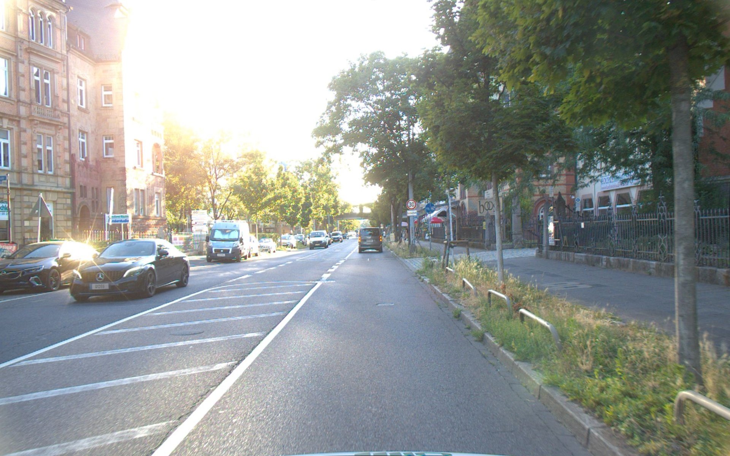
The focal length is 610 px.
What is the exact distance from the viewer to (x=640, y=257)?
635 inches

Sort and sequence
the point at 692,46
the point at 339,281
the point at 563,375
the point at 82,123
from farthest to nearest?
the point at 82,123
the point at 339,281
the point at 563,375
the point at 692,46

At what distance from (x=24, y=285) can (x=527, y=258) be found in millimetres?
17769

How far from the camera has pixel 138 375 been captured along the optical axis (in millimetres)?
6703

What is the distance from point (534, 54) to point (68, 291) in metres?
17.5

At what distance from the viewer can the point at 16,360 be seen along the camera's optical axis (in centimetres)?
777

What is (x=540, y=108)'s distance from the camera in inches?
391

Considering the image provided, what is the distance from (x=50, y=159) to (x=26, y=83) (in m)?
4.60

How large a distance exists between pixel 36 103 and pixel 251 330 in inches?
1339

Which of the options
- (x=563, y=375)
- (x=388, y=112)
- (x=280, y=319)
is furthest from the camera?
(x=388, y=112)

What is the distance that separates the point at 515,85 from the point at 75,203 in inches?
1582

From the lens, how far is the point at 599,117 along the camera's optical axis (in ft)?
20.7

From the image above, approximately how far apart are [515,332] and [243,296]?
8.84m

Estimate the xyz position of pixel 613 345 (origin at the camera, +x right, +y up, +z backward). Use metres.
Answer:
(2.62, -1.25, -6.63)

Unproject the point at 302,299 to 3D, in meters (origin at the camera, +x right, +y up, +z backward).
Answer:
(-1.57, -1.63, -13.96)

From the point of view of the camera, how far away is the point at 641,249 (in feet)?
58.6

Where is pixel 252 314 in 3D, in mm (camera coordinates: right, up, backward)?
(-2222, -1612, -11475)

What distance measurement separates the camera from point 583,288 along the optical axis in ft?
42.4

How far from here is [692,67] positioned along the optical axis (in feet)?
15.8

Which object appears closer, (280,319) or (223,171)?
(280,319)

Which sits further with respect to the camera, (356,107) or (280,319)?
(356,107)

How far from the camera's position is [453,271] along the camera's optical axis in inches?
598

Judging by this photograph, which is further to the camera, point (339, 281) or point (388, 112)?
point (388, 112)
